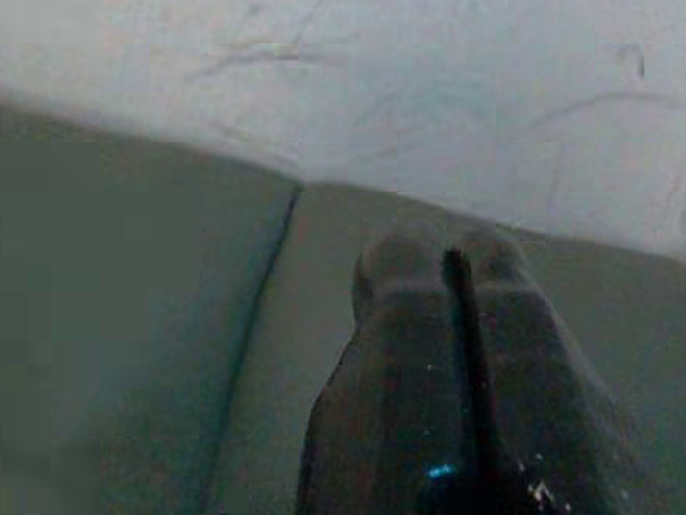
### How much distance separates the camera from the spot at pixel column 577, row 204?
I'd say 70.7 cm.

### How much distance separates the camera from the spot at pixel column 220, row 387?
I'd say 58.0 cm.

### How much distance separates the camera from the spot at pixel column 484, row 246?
I'd say 8.9 cm.

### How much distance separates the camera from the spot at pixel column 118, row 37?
I'd say 69.4 cm.

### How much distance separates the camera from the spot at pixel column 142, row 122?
I'd say 71.6 cm.

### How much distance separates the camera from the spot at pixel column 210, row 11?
I'd say 68.2 cm.

